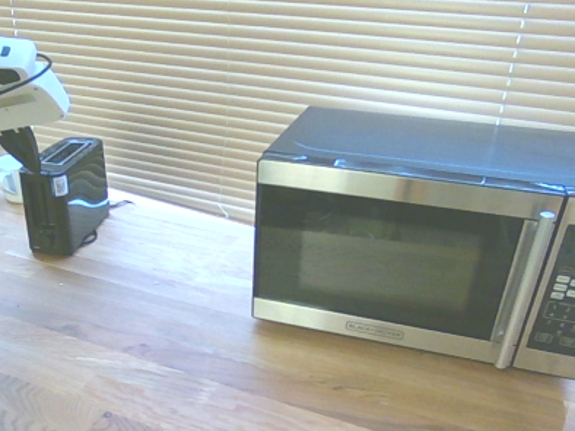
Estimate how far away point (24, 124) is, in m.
0.833
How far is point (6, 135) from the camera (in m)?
0.845
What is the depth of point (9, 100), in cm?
78.9
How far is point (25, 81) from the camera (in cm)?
75.2
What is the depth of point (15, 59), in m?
0.736
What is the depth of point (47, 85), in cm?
76.5
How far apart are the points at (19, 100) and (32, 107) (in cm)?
1.9
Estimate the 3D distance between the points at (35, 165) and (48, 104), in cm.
13.2
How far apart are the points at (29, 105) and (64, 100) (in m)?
0.048
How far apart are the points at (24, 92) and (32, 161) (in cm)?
13.1
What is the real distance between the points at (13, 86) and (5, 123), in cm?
7.7
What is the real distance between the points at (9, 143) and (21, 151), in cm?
1.9
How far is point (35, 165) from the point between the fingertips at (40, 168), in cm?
2.1
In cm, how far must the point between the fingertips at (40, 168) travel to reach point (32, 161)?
2.9
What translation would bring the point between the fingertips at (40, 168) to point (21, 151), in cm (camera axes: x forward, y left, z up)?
-4.6, 1.4, 1.7
